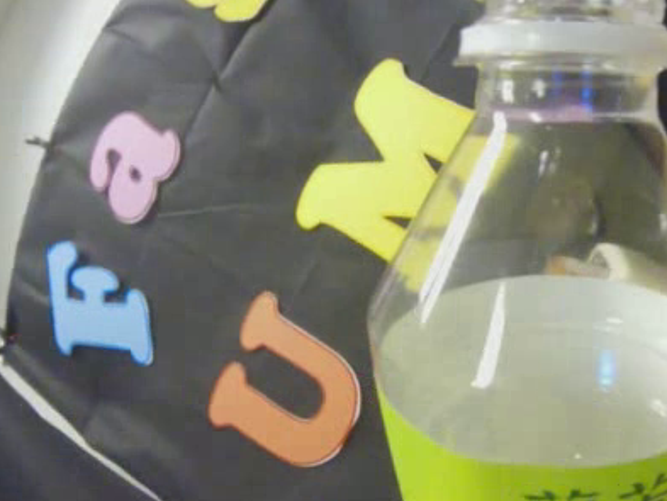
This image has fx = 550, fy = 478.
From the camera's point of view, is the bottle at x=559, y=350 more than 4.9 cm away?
yes

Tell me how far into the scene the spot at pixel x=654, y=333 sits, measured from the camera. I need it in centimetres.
6.3

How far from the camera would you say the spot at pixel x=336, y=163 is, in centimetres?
91.1

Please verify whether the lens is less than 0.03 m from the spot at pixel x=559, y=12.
no

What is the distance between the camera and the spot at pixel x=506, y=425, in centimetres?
6.6

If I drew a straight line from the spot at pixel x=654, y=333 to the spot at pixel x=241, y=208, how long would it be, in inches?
37.0

